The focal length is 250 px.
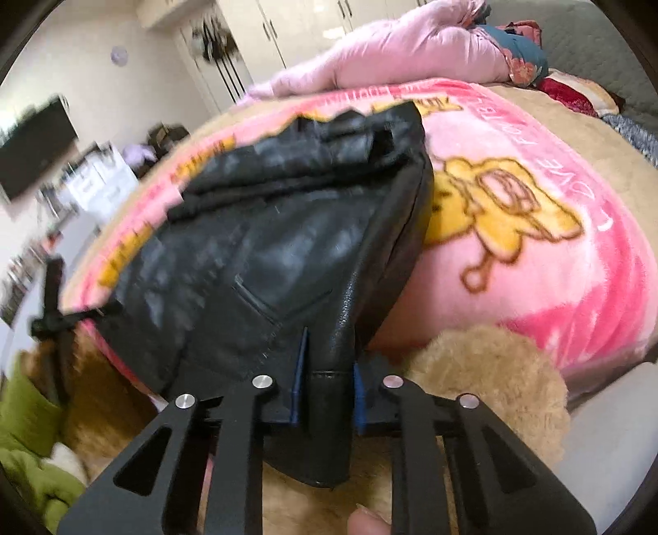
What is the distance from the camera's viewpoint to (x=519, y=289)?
0.482ft

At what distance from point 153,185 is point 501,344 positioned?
1016 mm

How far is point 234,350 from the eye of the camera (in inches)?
7.34

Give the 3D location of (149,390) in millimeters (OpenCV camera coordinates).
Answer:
(-180, 121, 188)

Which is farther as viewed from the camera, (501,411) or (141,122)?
(141,122)

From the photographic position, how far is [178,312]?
23.3 cm

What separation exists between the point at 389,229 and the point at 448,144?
287mm

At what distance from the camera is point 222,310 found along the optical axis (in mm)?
214

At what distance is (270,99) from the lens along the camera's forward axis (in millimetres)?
1289

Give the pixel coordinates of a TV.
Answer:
(37, 144)

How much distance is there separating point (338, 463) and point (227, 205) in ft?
1.144

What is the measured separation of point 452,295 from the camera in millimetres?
164

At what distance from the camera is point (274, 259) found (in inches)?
8.97

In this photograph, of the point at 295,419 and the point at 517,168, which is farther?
the point at 517,168

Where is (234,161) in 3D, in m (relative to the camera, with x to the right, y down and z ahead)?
(-0.171, -0.203, 0.415)

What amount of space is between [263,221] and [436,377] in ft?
0.763

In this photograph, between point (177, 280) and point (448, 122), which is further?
point (448, 122)

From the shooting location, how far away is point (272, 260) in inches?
8.97
